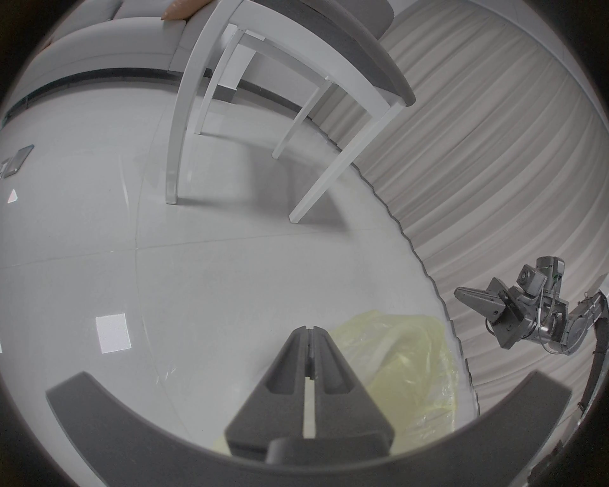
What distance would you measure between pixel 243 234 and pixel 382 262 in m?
0.630

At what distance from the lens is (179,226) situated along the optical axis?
0.939ft

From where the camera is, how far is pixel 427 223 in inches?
42.92

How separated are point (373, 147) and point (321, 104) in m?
0.937

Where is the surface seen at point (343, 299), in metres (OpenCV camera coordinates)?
(0.114, 0.156, 0.450)

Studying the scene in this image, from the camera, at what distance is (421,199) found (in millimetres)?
1112

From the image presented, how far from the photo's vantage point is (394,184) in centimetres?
122.8

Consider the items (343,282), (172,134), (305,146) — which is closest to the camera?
(172,134)

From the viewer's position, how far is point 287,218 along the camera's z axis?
495mm

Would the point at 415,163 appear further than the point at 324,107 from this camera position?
No

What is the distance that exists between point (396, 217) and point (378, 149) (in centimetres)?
66.0

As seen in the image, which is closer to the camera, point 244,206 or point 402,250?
point 244,206

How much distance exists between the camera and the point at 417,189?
3.617ft

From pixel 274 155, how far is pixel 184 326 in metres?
0.684

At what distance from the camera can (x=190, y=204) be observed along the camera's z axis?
1.068 feet

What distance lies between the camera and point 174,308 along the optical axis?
0.215 meters

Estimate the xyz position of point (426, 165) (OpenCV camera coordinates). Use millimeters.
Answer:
(972, -633, 1041)

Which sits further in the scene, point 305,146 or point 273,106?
point 273,106

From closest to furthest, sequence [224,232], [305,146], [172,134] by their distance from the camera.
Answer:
[172,134], [224,232], [305,146]

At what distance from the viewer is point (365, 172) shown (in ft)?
4.500

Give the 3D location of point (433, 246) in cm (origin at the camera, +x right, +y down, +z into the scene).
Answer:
(99.9, 1.4, 106.8)

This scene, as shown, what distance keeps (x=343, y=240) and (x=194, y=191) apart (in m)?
0.515

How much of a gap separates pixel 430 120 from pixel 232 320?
174.4 centimetres
